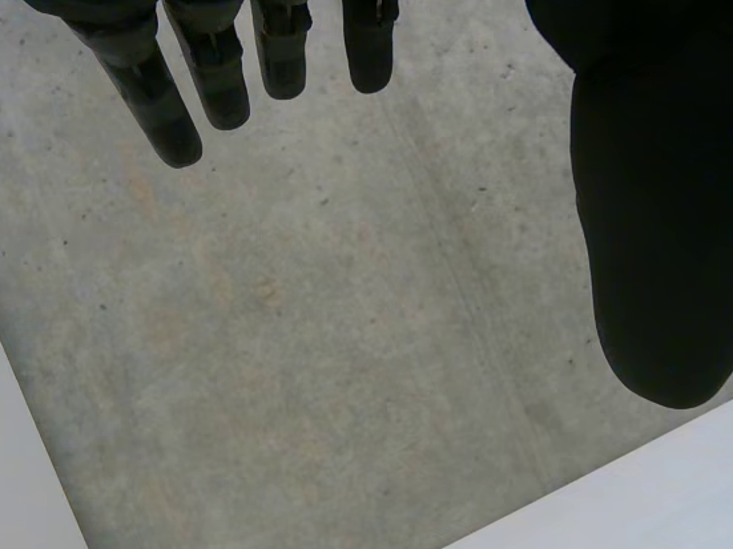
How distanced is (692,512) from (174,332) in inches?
25.33

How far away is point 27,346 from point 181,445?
0.226 metres

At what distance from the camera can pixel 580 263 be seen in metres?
0.734

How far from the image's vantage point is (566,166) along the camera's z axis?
74.1 centimetres

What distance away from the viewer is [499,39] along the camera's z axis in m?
0.746

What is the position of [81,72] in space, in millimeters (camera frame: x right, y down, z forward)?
(-364, -259, 687)

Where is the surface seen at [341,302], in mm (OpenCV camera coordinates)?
(-33, 38, 698)

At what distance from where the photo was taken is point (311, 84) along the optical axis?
2.345 feet

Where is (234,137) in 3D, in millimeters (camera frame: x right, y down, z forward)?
(-173, -180, 699)

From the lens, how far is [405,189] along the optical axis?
0.717 meters

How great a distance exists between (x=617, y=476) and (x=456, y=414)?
0.228 metres

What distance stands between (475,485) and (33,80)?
78.0 centimetres

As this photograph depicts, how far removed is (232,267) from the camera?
687mm

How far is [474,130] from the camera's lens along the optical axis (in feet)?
2.402

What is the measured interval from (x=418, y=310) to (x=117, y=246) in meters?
0.397

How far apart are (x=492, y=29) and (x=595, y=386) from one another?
530mm

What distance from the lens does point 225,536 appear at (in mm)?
663

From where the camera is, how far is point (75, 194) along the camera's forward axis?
67.6 centimetres
